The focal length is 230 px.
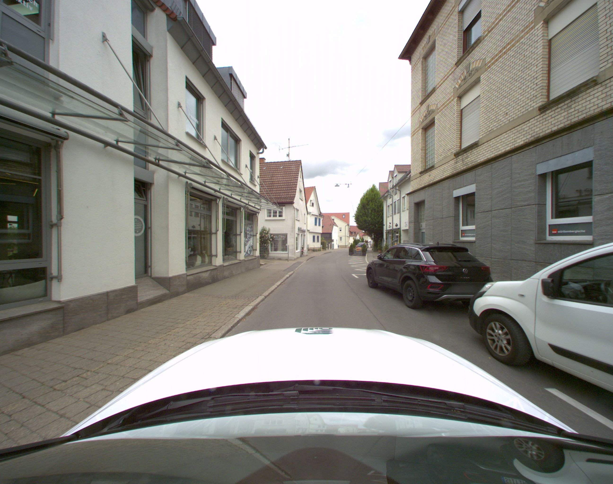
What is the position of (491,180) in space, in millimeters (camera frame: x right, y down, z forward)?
(5556, -1811, 7043)

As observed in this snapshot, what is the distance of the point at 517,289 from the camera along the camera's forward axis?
287 cm

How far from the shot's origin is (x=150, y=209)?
19.6ft

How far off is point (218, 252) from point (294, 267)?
655 cm

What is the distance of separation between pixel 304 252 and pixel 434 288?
18388 mm

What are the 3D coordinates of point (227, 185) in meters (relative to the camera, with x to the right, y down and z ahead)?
(-3.31, -2.14, 9.08)

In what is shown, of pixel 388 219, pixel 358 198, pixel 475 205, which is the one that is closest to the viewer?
pixel 475 205

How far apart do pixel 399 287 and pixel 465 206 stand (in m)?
5.20

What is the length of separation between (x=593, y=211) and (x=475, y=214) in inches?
120

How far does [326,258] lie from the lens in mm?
22487

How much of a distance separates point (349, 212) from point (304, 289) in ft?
243

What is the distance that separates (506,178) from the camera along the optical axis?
21.4 ft

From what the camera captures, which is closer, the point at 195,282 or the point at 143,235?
the point at 143,235

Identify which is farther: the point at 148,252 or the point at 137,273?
the point at 148,252

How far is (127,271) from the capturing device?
185 inches

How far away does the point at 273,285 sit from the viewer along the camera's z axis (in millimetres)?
8204

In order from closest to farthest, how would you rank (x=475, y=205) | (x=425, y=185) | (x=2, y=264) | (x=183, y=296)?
1. (x=2, y=264)
2. (x=183, y=296)
3. (x=475, y=205)
4. (x=425, y=185)

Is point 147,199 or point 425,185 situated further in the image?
point 425,185

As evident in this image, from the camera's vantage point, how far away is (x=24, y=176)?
3301 mm

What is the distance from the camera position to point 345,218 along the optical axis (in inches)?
3084

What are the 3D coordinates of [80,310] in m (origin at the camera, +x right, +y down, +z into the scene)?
(-3.79, 1.13, 3.78)

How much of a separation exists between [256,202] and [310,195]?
22495mm

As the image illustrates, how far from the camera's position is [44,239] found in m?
3.50
